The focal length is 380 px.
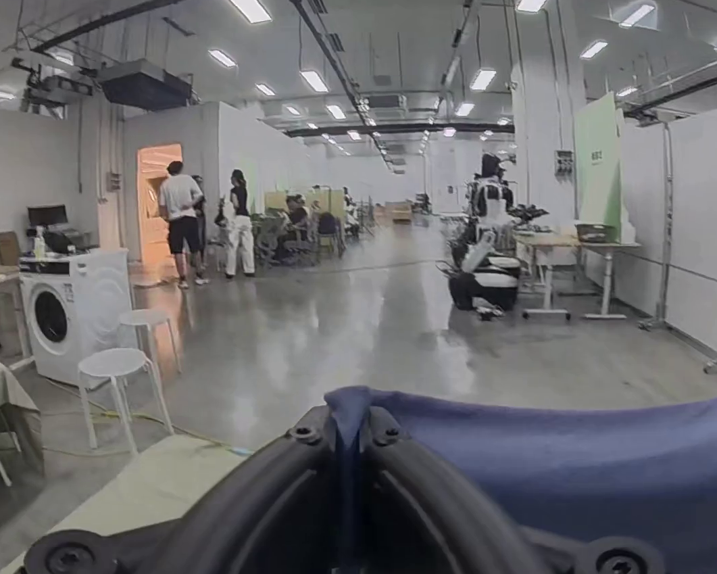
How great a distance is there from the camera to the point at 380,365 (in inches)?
106.75

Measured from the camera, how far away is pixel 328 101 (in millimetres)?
7587

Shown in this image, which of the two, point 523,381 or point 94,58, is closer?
point 523,381

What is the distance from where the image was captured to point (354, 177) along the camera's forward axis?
759.6 cm

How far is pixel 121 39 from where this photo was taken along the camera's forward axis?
18.260ft

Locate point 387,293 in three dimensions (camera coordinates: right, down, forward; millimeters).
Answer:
(357, 77, 4715)

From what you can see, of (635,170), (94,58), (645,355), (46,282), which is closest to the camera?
(46,282)

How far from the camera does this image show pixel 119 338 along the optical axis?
2.26 metres

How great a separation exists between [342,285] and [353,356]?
2.38 meters

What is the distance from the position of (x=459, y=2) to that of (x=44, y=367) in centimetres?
812.7

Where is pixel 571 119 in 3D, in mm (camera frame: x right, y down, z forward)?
(3398, -2562, 5076)

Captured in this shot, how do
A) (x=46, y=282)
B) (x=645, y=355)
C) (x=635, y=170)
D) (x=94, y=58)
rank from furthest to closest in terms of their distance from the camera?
(x=94, y=58) > (x=635, y=170) > (x=645, y=355) > (x=46, y=282)

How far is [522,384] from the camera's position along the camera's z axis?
2264mm

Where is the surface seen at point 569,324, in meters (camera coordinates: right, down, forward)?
(1.943, 0.380, 3.220)

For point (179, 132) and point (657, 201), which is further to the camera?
point (179, 132)

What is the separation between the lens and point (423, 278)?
5406mm

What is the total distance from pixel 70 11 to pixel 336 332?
25.286ft

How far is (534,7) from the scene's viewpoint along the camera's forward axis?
3.52 metres

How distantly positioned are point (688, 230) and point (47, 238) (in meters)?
4.78

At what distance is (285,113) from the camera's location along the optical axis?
769.9cm

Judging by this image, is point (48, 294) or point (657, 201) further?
point (657, 201)

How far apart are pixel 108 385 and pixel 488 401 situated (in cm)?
240.9

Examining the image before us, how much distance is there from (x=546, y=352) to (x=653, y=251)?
5.142 feet
